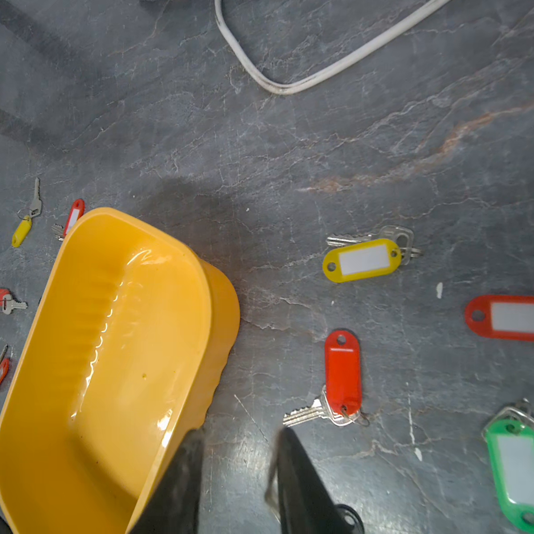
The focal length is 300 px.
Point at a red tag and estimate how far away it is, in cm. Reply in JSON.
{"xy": [498, 316], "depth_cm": 16.3}
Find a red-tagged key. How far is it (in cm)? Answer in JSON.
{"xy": [341, 343], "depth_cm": 19.9}
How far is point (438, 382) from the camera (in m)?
0.174
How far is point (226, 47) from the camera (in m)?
0.283
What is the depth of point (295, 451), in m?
0.080
